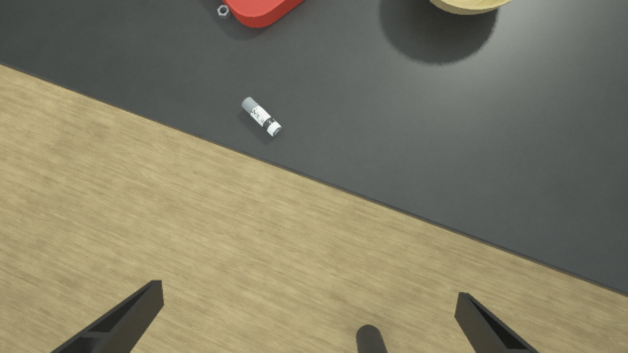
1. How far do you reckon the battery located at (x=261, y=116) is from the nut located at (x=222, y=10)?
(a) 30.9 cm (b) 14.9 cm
b
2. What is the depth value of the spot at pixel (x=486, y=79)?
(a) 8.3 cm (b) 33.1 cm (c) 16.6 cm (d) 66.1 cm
b
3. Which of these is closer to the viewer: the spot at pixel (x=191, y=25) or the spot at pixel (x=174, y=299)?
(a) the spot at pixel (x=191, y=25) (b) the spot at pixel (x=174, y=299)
a
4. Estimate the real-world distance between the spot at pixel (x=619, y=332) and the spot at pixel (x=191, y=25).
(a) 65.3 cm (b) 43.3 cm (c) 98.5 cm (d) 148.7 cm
d
